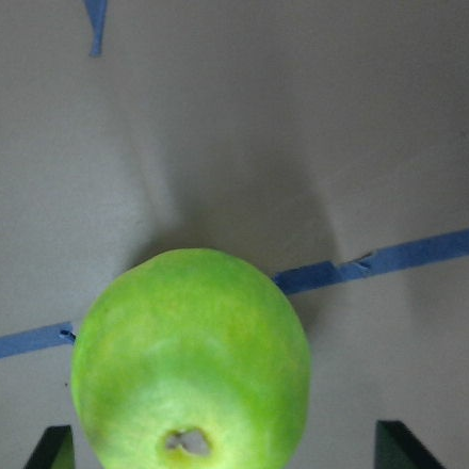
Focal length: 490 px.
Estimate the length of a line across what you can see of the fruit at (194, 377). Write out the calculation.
Physical size ≈ 7.4 cm
Opposite edges: (85, 433), (300, 325)
Size in pixels = √((300 - 85)² + (433 - 325)²) = 241 px
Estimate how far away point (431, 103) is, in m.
0.160
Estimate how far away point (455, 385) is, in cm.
19.0
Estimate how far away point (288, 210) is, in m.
0.179
